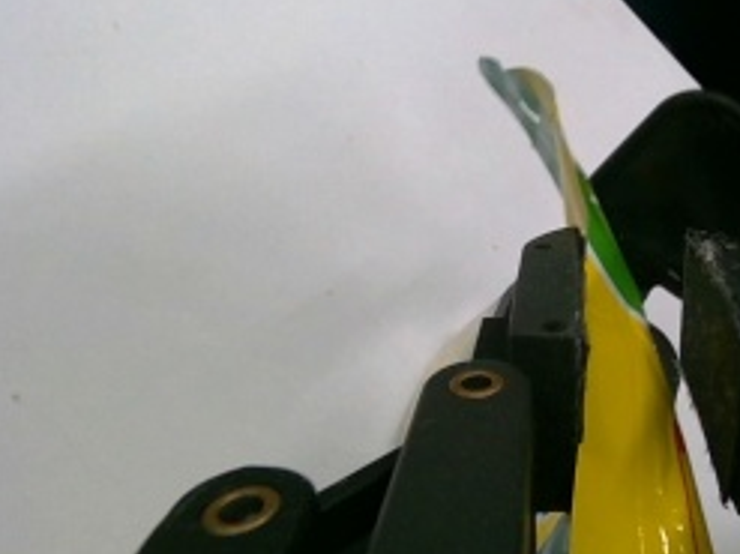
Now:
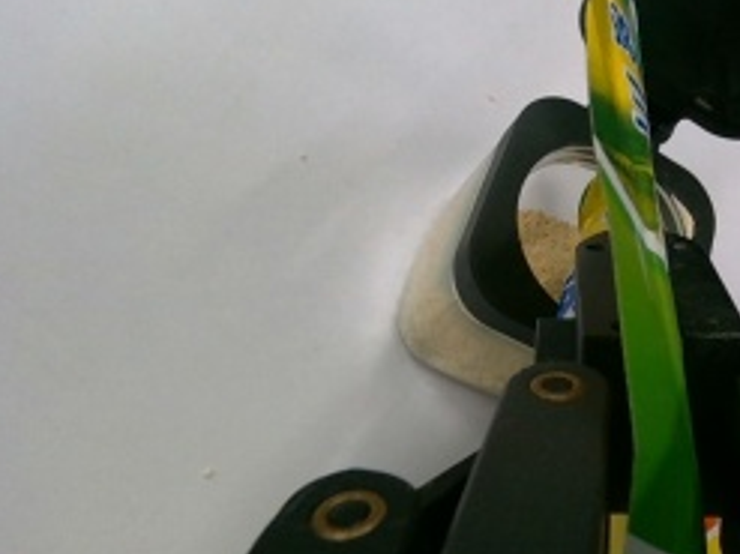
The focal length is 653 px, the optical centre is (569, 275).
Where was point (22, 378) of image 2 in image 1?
[64, 475]
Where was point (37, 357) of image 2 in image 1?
[80, 456]
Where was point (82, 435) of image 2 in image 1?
[107, 531]
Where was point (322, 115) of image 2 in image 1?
[349, 255]
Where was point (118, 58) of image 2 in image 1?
[186, 199]
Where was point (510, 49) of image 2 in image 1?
[515, 205]
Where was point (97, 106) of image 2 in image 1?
[163, 239]
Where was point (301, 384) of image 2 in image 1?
hidden
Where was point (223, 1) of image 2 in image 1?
[278, 156]
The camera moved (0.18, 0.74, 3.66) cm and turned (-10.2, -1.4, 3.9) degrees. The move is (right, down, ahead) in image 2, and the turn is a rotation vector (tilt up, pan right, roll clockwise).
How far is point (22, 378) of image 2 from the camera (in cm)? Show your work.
Match in image 1: (64, 475)
Lens distortion: small
Without the rotation = (64, 475) rotated by (10.2, 1.4, -3.9) degrees = (119, 382)
Disparity in x = 119 - 22 = 97 px
Pixels from centre = 119 - 569 = -450 px
Depth = (focal length · move right - pixels from centre · move ahead) / disparity = (653 · 0.18 - (-450) · 3.66) / 97 = (117.54 - (-1647)) / 97 = 1764.54 / 97 = 18.2 cm
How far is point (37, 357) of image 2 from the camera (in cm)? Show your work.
Match in image 1: (80, 456)
Lens distortion: small
Without the rotation = (80, 456) rotated by (10.2, 1.4, -3.9) degrees = (130, 364)
Disparity in x = 130 - 37 = 93 px
Pixels from centre = 130 - 569 = -439 px
Depth = (focal length · move right - pixels from centre · move ahead) / disparity = (653 · 0.18 - (-439) · 3.66) / 93 = (117.54 - (-1606.74)) / 93 = 1724.28 / 93 = 18.5 cm
